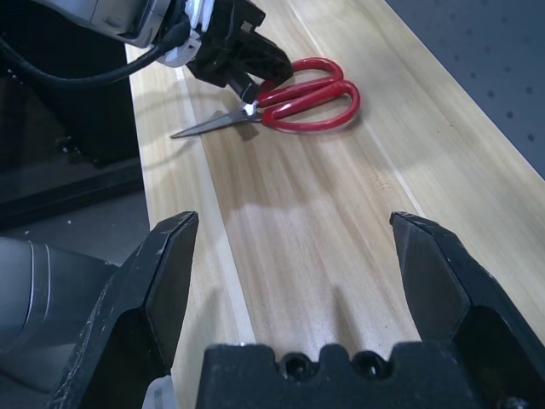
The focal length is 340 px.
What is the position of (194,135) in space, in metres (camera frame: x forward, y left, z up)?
(0.293, 0.064, 0.059)

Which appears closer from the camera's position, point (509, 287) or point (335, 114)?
point (509, 287)

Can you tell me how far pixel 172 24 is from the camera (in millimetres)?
233

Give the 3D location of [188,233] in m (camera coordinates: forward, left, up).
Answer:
(0.116, 0.028, -0.011)

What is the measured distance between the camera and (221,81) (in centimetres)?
27.8

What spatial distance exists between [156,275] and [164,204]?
0.579ft

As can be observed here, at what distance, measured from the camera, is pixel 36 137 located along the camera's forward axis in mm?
1122

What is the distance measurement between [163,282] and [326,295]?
14.6cm

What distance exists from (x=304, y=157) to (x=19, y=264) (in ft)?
0.82

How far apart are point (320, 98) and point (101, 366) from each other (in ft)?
0.90

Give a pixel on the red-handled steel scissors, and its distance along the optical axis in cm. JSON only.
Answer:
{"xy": [295, 100], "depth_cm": 29.7}

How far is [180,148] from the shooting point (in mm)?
286

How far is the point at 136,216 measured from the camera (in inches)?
37.21

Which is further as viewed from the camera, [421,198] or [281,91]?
[281,91]

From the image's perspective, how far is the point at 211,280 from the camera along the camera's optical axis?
0.23m

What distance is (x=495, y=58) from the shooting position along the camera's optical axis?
0.860ft

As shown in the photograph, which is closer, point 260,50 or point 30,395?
point 260,50

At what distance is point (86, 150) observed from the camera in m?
0.95
